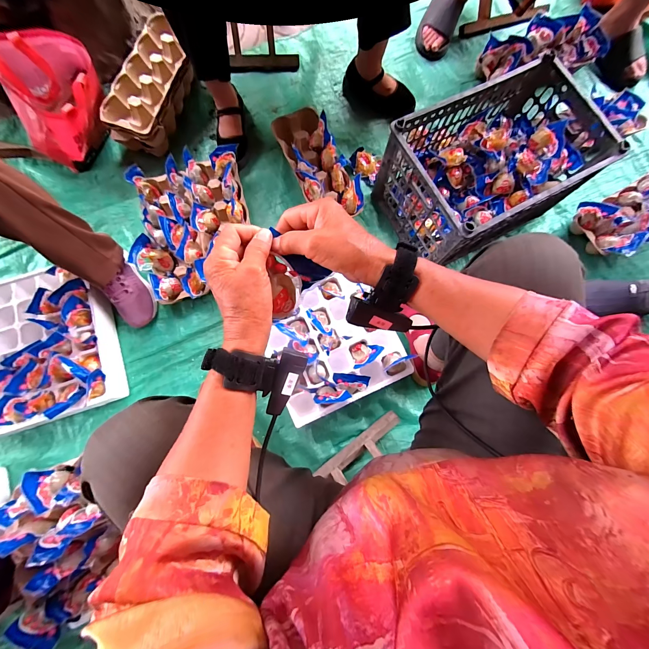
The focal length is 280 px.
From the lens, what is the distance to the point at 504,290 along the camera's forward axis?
27.2 centimetres

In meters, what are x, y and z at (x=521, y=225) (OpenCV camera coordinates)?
(0.646, -0.326, 0.930)

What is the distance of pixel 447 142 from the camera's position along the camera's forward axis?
2.709ft

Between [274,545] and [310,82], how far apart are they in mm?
1260

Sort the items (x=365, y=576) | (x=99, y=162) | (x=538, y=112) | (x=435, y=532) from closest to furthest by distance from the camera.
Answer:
(x=435, y=532) < (x=365, y=576) < (x=538, y=112) < (x=99, y=162)

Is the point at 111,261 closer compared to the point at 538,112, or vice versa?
the point at 111,261

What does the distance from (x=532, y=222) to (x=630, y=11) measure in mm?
819

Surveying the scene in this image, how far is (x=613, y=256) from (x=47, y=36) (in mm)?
1716

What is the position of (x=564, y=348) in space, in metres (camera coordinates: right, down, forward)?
(0.200, 0.020, 0.236)

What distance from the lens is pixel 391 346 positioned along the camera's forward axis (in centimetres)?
73.5

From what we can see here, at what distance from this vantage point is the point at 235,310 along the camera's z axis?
26.7cm

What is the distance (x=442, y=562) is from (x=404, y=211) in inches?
31.66

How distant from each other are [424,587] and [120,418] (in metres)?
0.313

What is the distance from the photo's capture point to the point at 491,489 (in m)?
0.225

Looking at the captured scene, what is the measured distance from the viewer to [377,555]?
0.213 meters

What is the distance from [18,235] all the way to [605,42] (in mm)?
1881

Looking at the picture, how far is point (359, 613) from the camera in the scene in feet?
0.606

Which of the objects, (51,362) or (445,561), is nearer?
(445,561)

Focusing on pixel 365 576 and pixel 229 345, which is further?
pixel 229 345

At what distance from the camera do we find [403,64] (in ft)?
3.306

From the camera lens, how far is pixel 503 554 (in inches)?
7.09

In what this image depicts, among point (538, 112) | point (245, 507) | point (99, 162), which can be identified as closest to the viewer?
point (245, 507)

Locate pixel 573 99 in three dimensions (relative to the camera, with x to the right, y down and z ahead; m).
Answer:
(0.638, -0.575, 0.726)
